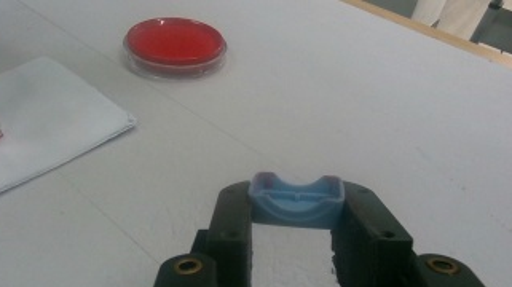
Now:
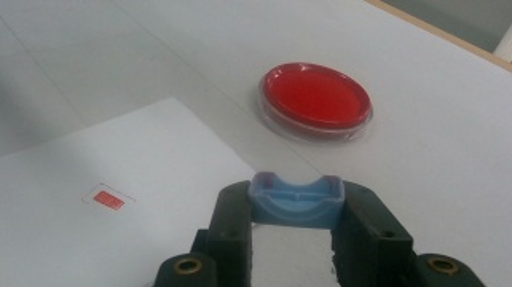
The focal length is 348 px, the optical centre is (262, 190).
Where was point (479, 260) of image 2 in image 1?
[302, 147]
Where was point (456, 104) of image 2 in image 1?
[314, 41]
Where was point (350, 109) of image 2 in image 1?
[205, 47]
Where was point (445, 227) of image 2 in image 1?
[279, 127]
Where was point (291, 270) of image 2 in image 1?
[136, 167]
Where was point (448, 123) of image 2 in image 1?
[302, 56]
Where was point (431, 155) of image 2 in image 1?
[280, 80]
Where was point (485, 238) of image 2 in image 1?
[312, 132]
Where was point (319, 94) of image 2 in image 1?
[180, 41]
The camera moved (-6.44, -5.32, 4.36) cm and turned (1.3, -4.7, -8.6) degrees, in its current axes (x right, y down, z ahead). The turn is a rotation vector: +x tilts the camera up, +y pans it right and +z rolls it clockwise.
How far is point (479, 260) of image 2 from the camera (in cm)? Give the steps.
In image 1: (302, 147)
Lens distortion: small
With the camera's turn undone = (302, 147) rotated by (-1.3, 4.7, 8.6) degrees = (337, 163)
Shift in x = 337 - 479 = -142 px
Pixels from centre = 337 - 262 = 75 px
Depth = (focal length * move right - pixels from centre * move ahead) / shift = (348 * (-6.44) - 75 * 4.36) / (-142) = (-2241.12 - 327) / (-142) = -2568.12 / (-142) = 18.1 cm
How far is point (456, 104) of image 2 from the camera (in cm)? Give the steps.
In image 1: (314, 41)
Lens distortion: small
With the camera's turn undone = (314, 41) rotated by (-1.3, 4.7, 8.6) degrees = (364, 59)
Shift in x = 364 - 456 = -92 px
Pixels from centre = 364 - 262 = 102 px
Depth = (focal length * move right - pixels from centre * move ahead) / shift = (348 * (-6.44) - 102 * 4.36) / (-92) = (-2241.12 - 444.72) / (-92) = -2685.84 / (-92) = 29.2 cm
